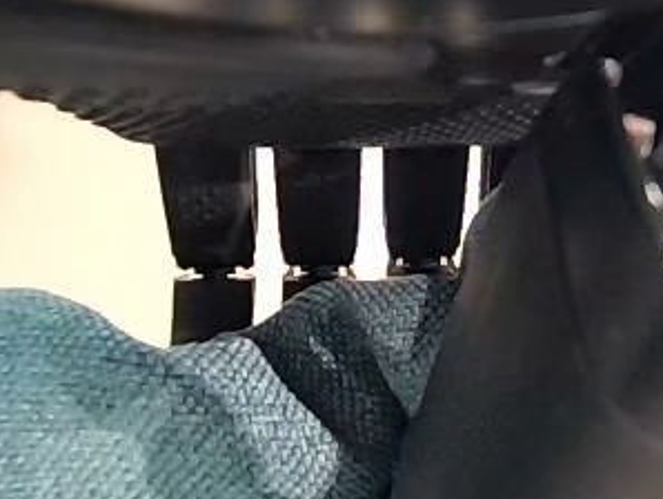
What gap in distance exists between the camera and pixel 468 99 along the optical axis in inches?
2.99

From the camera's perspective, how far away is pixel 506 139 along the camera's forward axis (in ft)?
0.291

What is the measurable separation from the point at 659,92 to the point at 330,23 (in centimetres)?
3.2

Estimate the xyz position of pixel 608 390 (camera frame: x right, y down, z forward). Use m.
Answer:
(0.025, 0.013, 0.060)

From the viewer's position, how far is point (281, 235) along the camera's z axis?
139 mm

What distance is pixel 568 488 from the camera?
2.64 inches

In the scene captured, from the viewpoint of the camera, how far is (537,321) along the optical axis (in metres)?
0.066

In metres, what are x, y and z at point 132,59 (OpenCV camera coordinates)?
(-0.019, -0.018, 0.065)

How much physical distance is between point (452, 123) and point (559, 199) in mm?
25

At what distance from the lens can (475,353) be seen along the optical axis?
0.076 m

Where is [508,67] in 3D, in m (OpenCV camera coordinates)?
(0.018, -0.019, 0.067)

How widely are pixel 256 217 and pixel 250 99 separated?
0.068 meters

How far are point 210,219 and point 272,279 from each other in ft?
0.078

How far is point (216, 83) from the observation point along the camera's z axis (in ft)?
0.232

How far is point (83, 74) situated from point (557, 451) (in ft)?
0.197

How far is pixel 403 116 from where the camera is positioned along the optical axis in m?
0.082

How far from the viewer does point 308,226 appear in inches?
5.36
